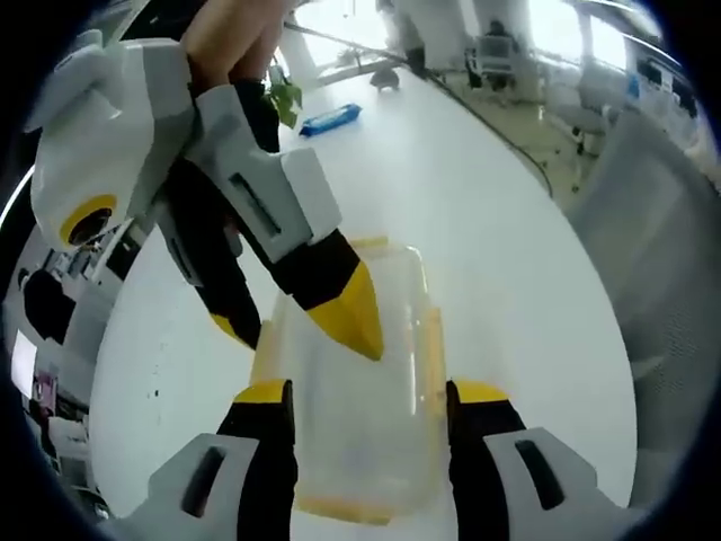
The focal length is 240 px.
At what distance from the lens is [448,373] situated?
0.555ft

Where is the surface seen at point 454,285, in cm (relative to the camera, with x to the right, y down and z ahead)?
(8.1, 1.4, 21.3)

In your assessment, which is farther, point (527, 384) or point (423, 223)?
point (423, 223)

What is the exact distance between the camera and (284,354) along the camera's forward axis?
217mm

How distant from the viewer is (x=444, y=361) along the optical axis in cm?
17.0

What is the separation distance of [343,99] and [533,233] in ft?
3.04

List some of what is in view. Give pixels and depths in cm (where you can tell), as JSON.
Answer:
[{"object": "white table", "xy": [496, 248], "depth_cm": 22.3}, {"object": "blue packet", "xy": [330, 120], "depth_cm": 55.1}, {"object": "small green plant", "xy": [285, 99], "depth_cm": 48.6}, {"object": "clear plastic container", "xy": [361, 417]}, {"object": "grey mesh chair", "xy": [665, 282]}]

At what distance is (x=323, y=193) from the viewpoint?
2.99 inches

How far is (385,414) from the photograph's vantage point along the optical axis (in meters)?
0.16

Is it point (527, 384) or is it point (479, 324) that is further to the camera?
point (479, 324)

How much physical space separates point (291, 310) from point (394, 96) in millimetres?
771

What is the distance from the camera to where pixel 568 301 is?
166 mm

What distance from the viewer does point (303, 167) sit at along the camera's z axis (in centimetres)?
6.9

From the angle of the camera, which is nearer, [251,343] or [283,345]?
[251,343]

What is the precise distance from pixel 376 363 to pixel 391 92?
0.89 m

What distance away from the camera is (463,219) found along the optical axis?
25.7 cm

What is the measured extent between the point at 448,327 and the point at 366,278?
0.13 m

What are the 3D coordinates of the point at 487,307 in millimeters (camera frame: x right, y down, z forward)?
(106, 32, 192)
